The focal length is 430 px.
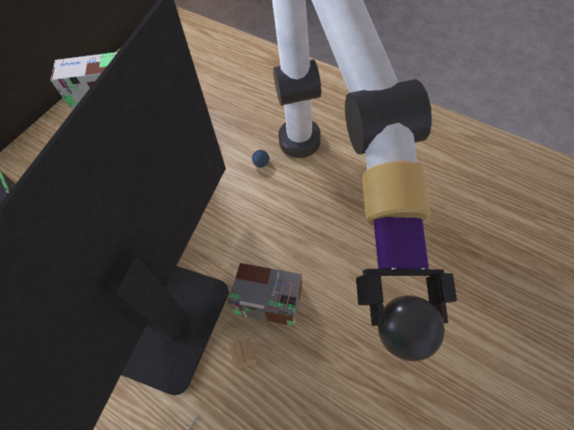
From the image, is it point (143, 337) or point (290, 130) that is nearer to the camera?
point (143, 337)

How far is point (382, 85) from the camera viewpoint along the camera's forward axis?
0.491m

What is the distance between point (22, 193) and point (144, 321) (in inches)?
13.21

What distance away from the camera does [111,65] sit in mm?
472

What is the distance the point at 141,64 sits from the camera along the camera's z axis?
51.8cm

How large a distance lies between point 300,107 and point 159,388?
0.588 m

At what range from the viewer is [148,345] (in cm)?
78.3

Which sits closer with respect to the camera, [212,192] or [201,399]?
[201,399]

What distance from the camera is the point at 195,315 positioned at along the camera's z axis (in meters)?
0.806

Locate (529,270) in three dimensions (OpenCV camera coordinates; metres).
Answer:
(0.465, 0.106, 0.823)

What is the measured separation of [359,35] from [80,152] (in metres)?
0.341

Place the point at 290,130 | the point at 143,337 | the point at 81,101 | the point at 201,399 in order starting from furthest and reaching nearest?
1. the point at 290,130
2. the point at 143,337
3. the point at 201,399
4. the point at 81,101

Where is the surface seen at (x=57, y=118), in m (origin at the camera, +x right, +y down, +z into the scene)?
(-0.582, -0.245, 1.091)

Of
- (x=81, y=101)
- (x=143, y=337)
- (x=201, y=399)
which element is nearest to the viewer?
(x=81, y=101)

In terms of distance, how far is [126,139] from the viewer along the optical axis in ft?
1.738

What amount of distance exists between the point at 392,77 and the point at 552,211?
0.589 meters

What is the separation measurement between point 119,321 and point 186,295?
8.06 inches

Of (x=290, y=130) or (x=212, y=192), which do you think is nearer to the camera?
(x=212, y=192)

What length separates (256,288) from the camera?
2.509 ft

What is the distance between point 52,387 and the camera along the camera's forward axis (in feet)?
1.708

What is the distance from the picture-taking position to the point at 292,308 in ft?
2.436

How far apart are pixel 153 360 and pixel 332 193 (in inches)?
19.06

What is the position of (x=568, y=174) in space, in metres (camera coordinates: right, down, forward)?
(0.604, -0.088, 0.923)
